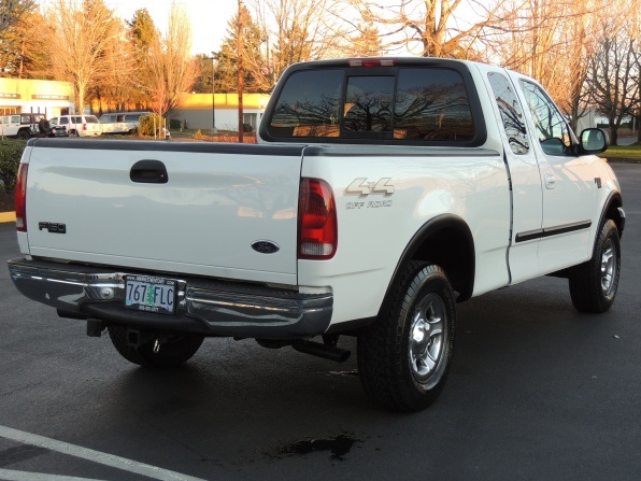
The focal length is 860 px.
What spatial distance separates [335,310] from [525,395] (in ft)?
5.81

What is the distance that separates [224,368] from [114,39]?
193 ft

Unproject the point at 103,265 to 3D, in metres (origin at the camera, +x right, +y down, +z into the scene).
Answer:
(-1.17, 0.13, 4.66)

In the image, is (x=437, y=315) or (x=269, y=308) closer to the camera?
(x=269, y=308)

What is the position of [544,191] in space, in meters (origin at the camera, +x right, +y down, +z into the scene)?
(1.64, -0.36, 6.26)

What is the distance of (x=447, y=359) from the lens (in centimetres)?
518

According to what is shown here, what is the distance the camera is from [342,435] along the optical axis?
15.2ft

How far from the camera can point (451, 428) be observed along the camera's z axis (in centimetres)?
472

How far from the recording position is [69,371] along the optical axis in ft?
19.1

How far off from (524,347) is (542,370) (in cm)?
67

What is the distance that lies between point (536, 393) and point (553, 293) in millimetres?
3564

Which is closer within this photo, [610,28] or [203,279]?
[203,279]

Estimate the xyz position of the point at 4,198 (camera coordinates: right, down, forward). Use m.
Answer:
(-5.90, -0.78, 16.12)

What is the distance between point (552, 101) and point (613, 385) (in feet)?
8.35

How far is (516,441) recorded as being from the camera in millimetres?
4514

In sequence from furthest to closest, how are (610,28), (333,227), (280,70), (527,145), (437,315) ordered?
(610,28)
(280,70)
(527,145)
(437,315)
(333,227)

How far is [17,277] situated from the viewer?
4.85 m

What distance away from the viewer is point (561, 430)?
15.4ft

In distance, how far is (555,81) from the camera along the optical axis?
32945 mm

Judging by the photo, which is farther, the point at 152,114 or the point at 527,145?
the point at 152,114

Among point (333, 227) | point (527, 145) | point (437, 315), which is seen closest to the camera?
point (333, 227)

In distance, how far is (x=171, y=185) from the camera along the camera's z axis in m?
4.36

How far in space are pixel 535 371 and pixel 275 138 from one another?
2.60 metres
